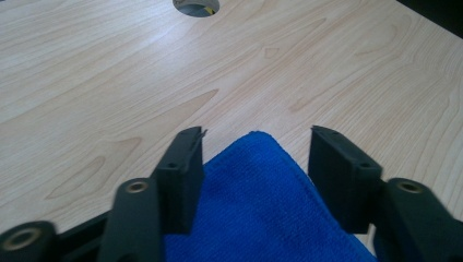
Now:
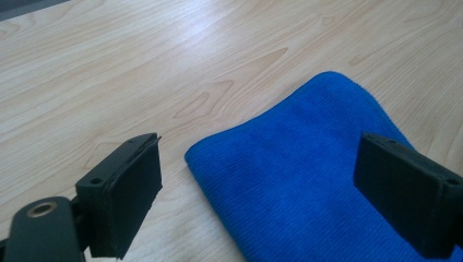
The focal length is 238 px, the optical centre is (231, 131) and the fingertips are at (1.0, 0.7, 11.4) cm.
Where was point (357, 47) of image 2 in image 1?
[302, 87]
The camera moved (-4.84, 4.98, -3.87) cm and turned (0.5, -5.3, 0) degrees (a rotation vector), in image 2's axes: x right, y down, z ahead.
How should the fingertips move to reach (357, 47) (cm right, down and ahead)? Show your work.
Match in image 1: (302, 87)
Lens distortion: small
Without the rotation = (302, 87) rotated by (-0.5, 5.3, 0) degrees = (327, 88)
Disparity in y = 88 - 47 = 41 px
Pixels from centre = 88 - 131 = -43 px
Depth = (focal length * move down - pixels from centre * move ahead) / disparity = (238 * 4.98 - (-43) * (-3.87)) / 41 = (1185.24 - 166.41) / 41 = 1018.83 / 41 = 24.8 cm
Right of the camera ≈ 13.2 cm
Down from the camera ≈ -8.9 cm
From the fingertips = (right, down, depth) - fingertips = (13.2, -8.9, 24.8) - (1.0, 0.7, 11.4) = (12.2, -9.6, 13.4) cm
Between the fingers? no
